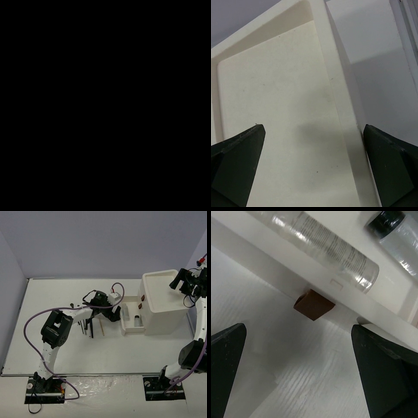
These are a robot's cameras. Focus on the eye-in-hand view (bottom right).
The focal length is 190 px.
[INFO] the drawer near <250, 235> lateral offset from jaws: Left by 2.4 centimeters
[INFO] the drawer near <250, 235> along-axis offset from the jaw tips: 1.0 centimeters
